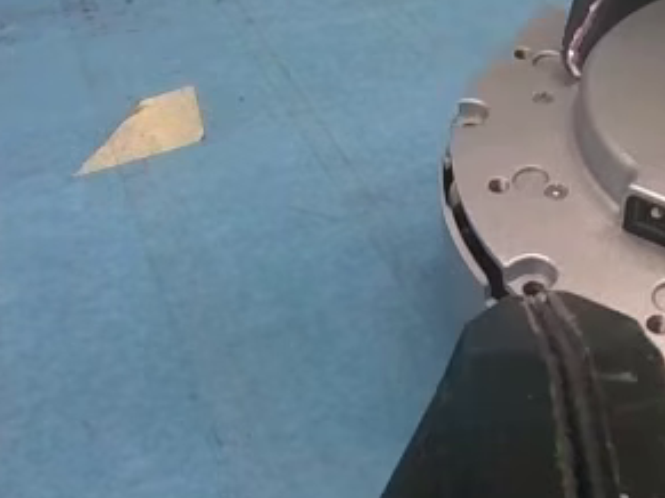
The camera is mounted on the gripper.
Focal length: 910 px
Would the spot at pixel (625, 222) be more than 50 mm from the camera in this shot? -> Yes.
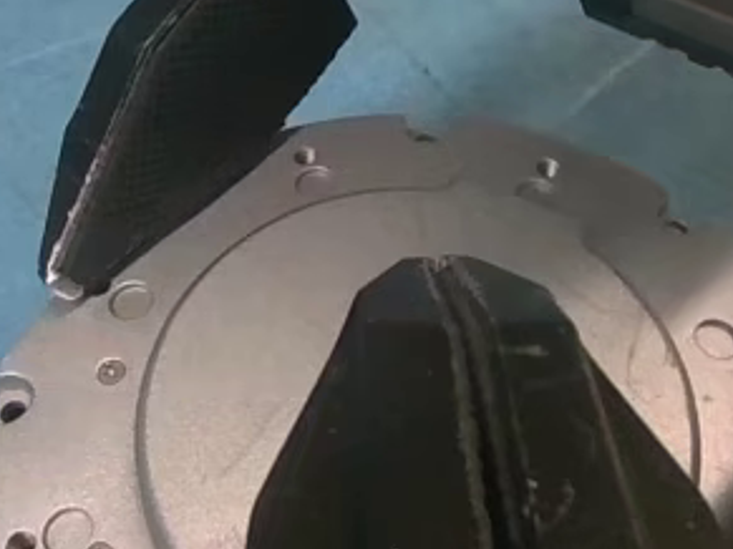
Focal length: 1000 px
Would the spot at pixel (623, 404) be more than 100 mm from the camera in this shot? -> No.
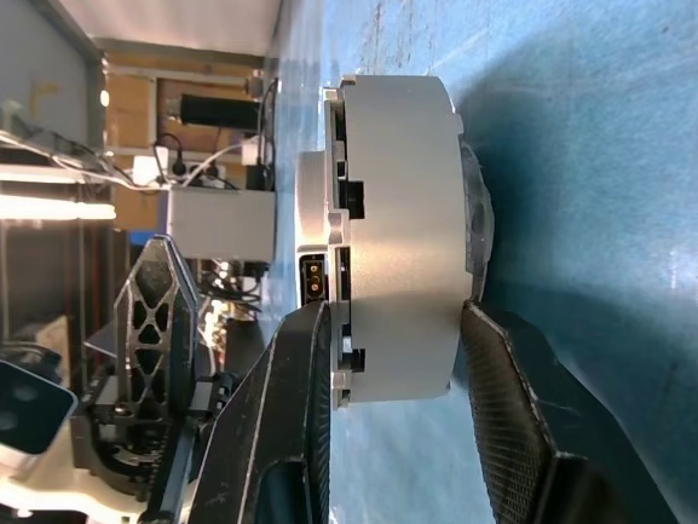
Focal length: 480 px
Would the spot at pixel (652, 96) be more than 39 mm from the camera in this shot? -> Yes.
